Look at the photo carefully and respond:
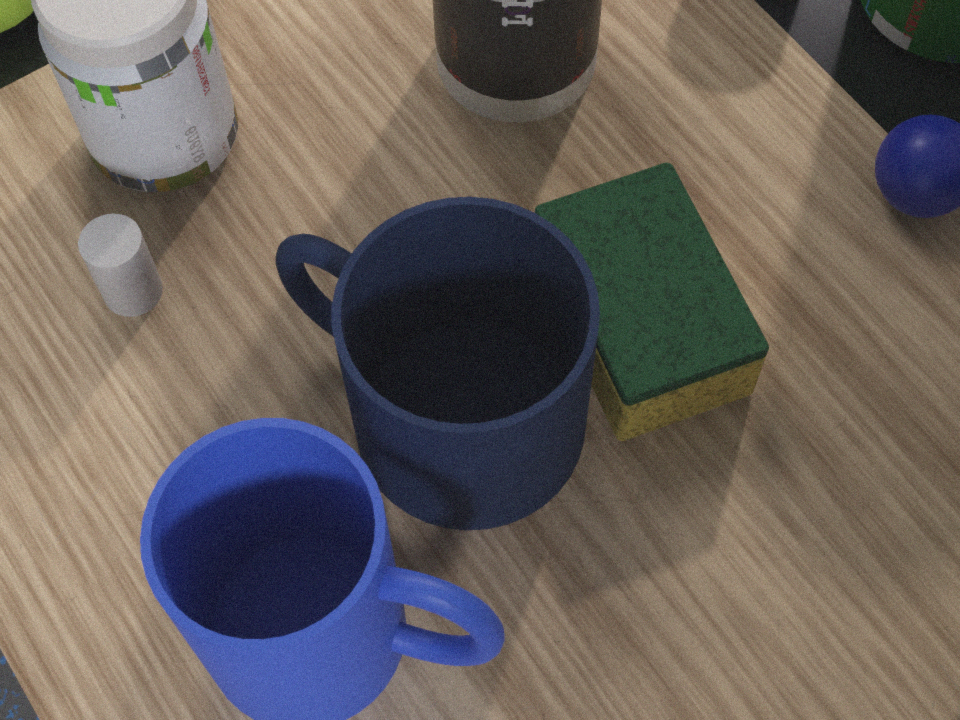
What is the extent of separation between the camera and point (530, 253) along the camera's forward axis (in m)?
0.50

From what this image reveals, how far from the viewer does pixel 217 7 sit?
63.1 centimetres

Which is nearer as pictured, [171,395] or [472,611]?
[472,611]

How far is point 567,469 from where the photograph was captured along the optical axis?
1.698 feet

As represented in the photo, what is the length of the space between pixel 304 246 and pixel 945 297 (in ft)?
0.82

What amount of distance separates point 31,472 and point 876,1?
0.39m

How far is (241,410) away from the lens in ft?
1.78

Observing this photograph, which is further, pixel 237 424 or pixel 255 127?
pixel 255 127

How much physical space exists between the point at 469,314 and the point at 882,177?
0.17 meters

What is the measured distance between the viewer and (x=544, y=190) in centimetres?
58.6

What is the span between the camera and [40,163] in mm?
595

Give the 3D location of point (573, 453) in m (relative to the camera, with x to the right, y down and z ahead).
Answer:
(0.033, 0.033, 0.511)

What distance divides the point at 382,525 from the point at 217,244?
0.20 metres

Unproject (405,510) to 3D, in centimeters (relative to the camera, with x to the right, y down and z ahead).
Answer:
(-2.7, 5.4, 52.3)

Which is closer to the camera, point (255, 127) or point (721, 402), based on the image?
point (721, 402)

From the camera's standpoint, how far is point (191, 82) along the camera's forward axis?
537 millimetres

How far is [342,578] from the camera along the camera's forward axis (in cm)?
50.9
